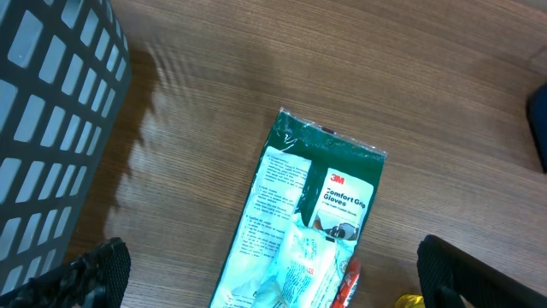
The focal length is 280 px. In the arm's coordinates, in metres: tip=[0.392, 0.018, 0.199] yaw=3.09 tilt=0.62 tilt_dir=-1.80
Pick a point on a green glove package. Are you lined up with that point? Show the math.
Green glove package: pixel (314, 186)
Going straight down, the gripper lands at: (250, 214)
Error right in the picture ~ 0.069 m
Error up in the picture ~ 0.030 m
Picture right, in the arm's axes = (cos(yaw), sin(yaw)) = (cos(3.09), sin(3.09)) = (-0.999, 0.052)
Picture up, in the arm's axes = (-sin(yaw), cos(yaw)) = (-0.052, -0.999)
Move = error right * picture right + error up * picture up = 0.069 * (-0.999, 0.052) + 0.030 * (-0.052, -0.999) = (-0.070, -0.026) m
Goal = tip + move = (0.392, 0.018) + (-0.070, -0.026) = (0.322, -0.008) m
Distance to move = sqrt((-0.070)**2 + (-0.026)**2) = 0.075 m
Lined up (within 0.02 m)? 0.075 >= 0.02, so no
